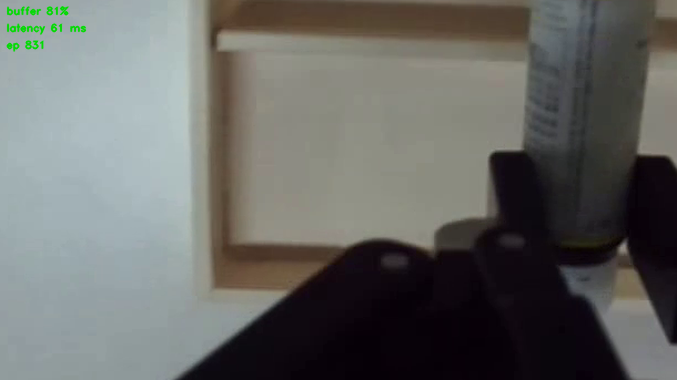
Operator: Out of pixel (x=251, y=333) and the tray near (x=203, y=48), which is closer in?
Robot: pixel (x=251, y=333)
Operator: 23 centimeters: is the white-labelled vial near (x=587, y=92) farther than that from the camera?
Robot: no
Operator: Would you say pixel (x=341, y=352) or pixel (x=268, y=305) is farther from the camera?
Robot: pixel (x=268, y=305)
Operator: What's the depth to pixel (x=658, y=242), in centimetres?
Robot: 14.2 centimeters
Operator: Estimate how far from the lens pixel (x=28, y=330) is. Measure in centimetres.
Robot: 32.9 centimeters
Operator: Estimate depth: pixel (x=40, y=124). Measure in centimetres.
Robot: 30.0 centimeters
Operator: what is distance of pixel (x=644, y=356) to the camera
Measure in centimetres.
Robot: 33.0 centimeters
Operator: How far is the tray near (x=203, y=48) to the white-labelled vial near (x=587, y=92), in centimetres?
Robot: 14.4 centimeters
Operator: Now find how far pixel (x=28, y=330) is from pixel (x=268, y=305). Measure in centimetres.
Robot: 9.6 centimeters
